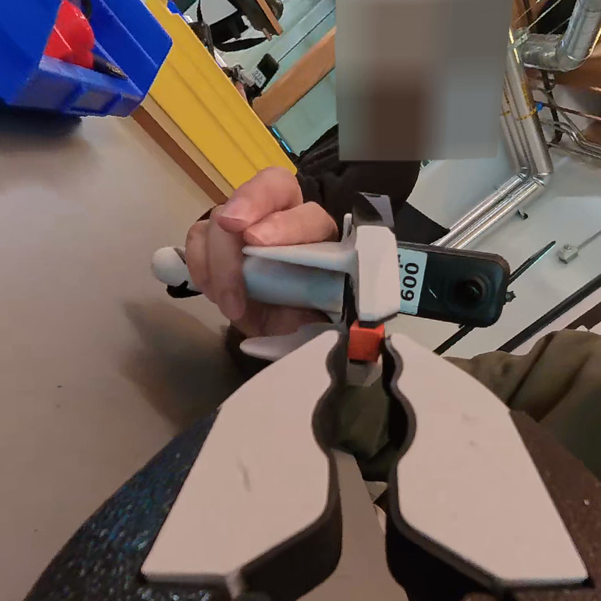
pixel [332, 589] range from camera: 216 millimeters
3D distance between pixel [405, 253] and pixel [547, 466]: 210 millimeters
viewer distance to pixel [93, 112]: 381 millimeters
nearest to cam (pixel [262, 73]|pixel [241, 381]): pixel [241, 381]
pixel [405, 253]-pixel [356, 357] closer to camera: pixel [356, 357]
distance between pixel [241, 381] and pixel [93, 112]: 229 millimeters
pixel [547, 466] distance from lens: 70 millimeters
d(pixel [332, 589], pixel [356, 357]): 161 millimeters
